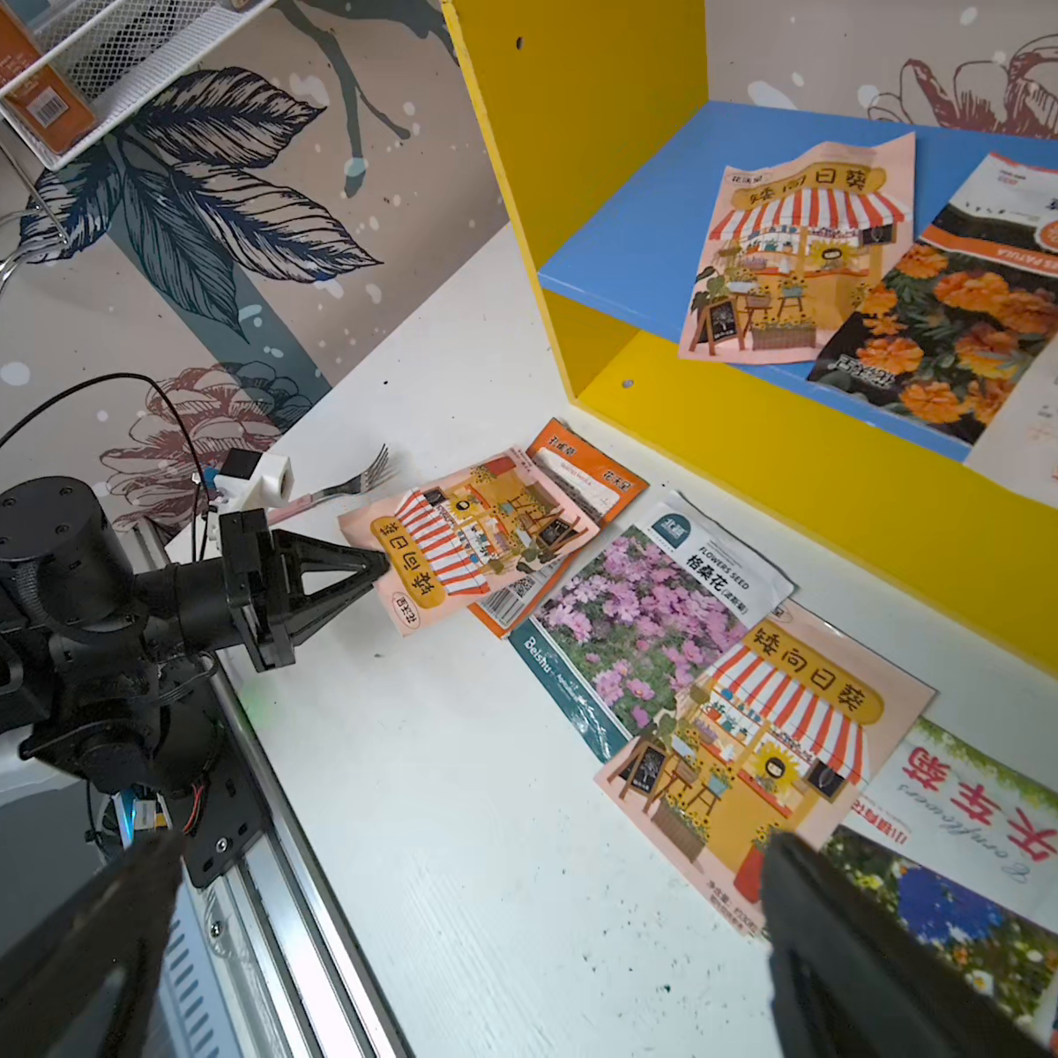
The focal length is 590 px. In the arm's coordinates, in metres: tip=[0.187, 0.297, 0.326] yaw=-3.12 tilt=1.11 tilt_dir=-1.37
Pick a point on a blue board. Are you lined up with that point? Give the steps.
Blue board: at (629, 219)
Spot straight below the gripper: (649, 942)
Gap right in the picture ≈ 0.070 m (as if seen from straight overhead; perspective puts the point's pixel left of the landing spot)
Gap up in the picture ≈ 0.407 m
Picture right, in the arm's axes = (cos(yaw), sin(yaw)) = (cos(-3.12), sin(-3.12)) = (-1.000, -0.022)
Picture up, in the arm's axes = (-sin(yaw), cos(yaw)) = (0.022, -1.000)
Move = gap right * picture right + gap up * picture up = 0.070 * (-1.000, -0.022) + 0.407 * (0.022, -1.000) = (-0.061, -0.409) m
Target = tip + move = (0.187, 0.297) + (-0.061, -0.409) = (0.126, -0.112) m
Distance to move = sqrt((-0.061)^2 + (-0.409)^2) = 0.414 m
Lined up (within 0.02 m)? 0.414 >= 0.02, so no
